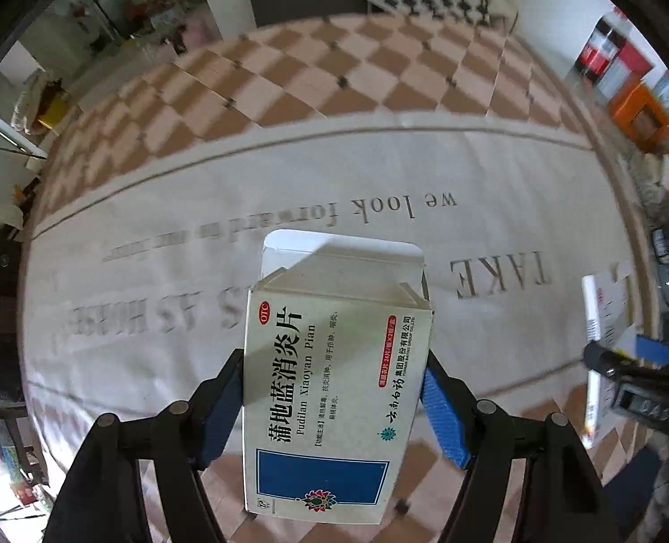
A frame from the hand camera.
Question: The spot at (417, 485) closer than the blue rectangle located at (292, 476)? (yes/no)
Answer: no

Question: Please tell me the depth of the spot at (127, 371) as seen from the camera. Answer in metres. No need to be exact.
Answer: 0.16 m

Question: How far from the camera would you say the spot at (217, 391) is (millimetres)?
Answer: 74 mm

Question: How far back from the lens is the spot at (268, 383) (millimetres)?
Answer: 90 mm

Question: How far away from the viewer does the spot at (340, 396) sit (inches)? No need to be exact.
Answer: 4 in

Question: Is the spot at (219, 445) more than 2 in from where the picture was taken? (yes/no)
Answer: yes

